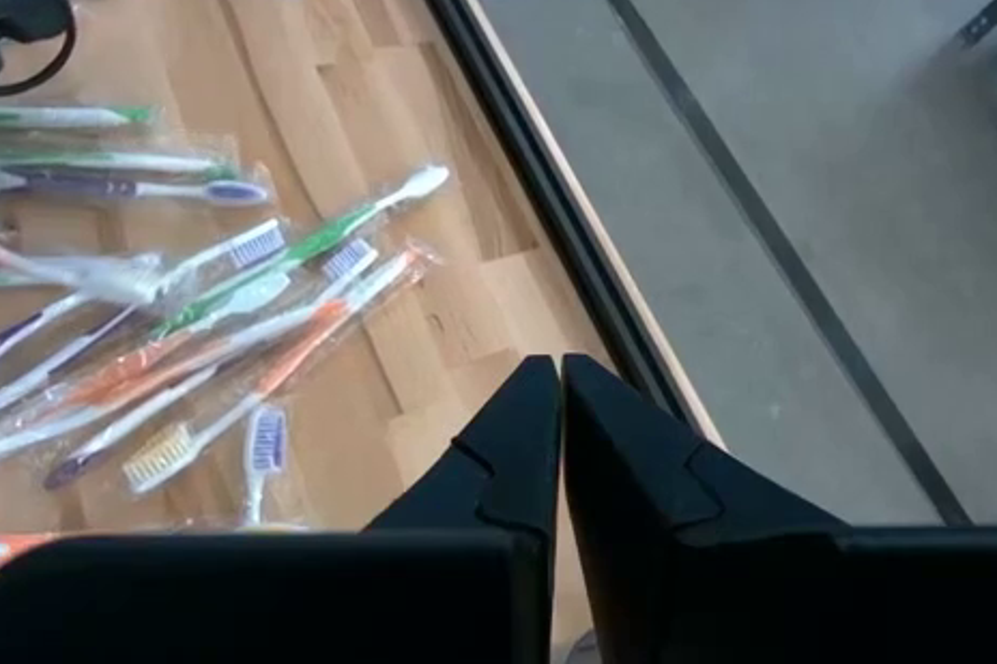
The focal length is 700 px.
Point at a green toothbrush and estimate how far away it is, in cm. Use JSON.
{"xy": [420, 183], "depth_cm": 41.1}
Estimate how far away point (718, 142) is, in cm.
184.9
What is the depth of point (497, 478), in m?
0.067
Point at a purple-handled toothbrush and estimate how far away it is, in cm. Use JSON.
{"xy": [44, 181], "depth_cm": 35.1}
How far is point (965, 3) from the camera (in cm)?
264.9
